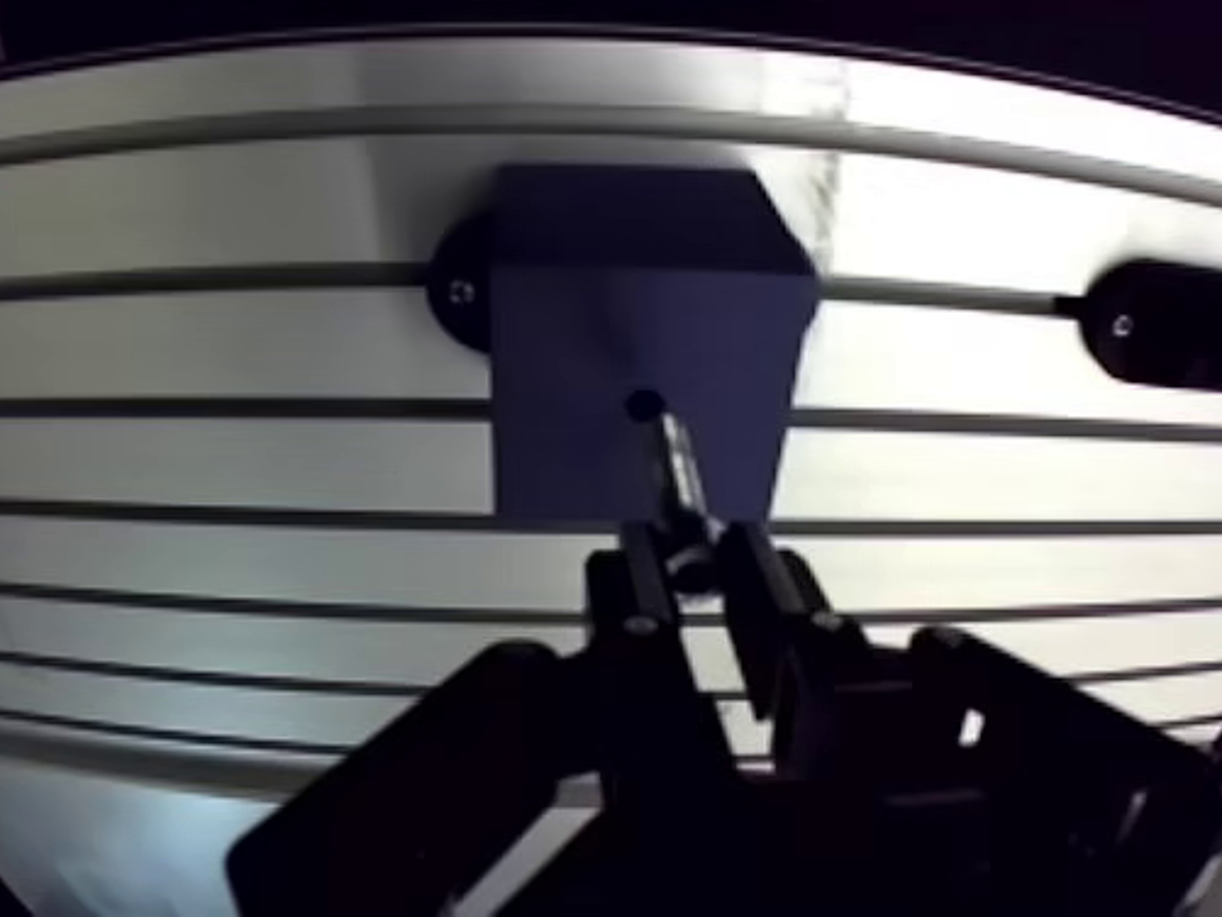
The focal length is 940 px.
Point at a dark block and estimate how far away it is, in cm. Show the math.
Position in the image: (598, 267)
Opposite edges: (481, 340), (801, 349)
Size in the image = √((801 − 481)² + (349 − 340)²) = 320 px
True size ≈ 7.6 cm
Depth = focal length × true size / size in the image = 940 × 7.6 / 320 = 22.3 cm
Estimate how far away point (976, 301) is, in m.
0.285
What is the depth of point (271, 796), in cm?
44.7
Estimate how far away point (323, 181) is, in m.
0.264
